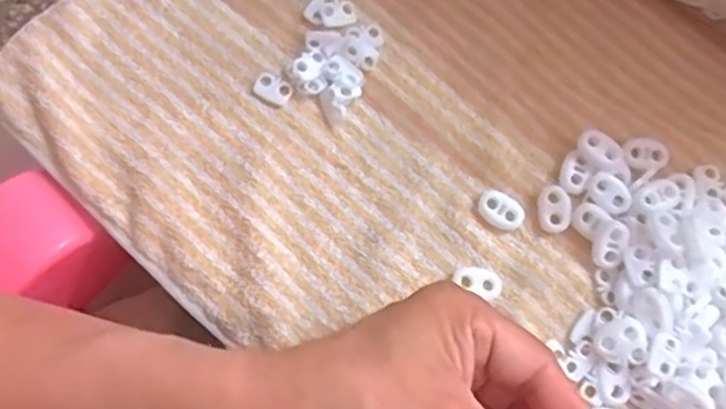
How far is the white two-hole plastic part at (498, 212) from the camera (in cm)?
32.5
